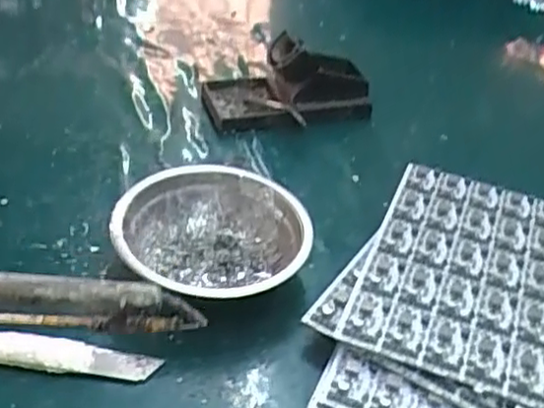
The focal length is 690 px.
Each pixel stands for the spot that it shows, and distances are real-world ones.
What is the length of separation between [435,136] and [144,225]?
293 mm

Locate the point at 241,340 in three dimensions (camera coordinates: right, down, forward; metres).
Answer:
(-0.019, 0.085, 0.432)

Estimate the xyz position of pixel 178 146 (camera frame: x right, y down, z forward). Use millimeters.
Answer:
(-78, -48, 582)

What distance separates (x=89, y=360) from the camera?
400 millimetres

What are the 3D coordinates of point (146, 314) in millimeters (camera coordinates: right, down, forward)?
(-53, 47, 292)

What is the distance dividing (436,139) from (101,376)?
371 mm

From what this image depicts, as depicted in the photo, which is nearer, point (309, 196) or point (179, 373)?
point (179, 373)

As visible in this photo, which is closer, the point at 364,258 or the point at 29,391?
the point at 29,391

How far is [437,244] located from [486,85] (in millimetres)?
230

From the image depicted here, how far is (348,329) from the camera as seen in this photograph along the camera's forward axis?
1.337 feet

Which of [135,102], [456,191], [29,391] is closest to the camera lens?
[29,391]

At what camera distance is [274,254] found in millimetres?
476

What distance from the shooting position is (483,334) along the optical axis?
411 millimetres

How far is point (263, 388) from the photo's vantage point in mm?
405

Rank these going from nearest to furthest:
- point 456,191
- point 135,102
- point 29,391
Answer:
point 29,391 < point 456,191 < point 135,102

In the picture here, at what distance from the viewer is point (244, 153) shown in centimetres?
56.6

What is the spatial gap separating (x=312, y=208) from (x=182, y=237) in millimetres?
117

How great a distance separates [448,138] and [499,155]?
4.9cm

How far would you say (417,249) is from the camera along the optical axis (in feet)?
1.524

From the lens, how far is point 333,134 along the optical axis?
60.4cm

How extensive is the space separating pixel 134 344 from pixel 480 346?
0.204 m

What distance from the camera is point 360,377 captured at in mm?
397

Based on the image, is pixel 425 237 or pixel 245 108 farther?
pixel 245 108
